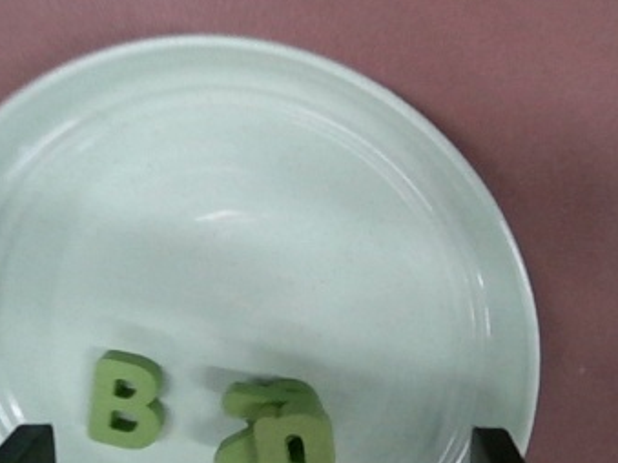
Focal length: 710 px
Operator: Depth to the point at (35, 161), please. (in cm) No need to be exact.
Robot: 22 centimetres
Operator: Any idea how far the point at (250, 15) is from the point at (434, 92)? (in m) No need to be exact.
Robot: 0.06 metres
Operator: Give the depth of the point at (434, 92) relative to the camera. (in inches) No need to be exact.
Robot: 9 inches
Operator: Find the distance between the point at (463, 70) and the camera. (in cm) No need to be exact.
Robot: 22 centimetres
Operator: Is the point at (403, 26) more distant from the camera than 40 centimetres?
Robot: No
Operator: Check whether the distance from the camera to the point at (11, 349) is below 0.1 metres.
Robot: No
